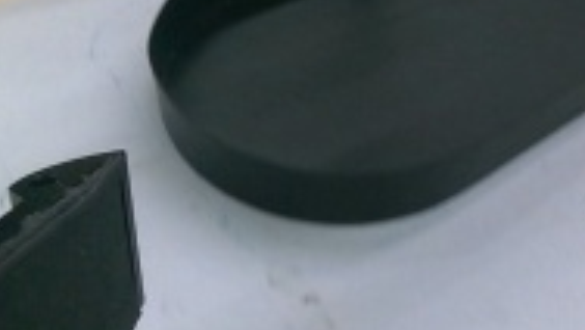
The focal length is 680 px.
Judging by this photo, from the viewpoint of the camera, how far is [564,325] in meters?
0.221

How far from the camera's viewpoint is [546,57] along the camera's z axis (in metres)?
0.310

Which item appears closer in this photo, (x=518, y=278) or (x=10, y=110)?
(x=518, y=278)

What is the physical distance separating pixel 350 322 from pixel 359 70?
122mm

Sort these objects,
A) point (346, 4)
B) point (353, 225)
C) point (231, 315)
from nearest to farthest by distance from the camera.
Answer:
point (231, 315)
point (353, 225)
point (346, 4)

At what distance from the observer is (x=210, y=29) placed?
31.5 cm

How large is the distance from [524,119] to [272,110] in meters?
0.103

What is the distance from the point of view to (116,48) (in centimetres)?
31.2

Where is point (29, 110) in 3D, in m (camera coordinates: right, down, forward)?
(-0.103, -0.022, 0.286)

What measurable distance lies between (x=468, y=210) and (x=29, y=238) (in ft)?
0.666

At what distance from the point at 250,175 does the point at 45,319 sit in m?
0.165

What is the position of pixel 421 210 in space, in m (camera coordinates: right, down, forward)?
(0.049, 0.017, 0.251)

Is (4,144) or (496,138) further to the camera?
(4,144)

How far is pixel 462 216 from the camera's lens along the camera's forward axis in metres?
0.251

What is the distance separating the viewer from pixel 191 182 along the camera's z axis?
262 millimetres

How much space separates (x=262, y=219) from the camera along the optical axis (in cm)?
25.1

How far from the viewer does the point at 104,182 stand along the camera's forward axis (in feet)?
0.290
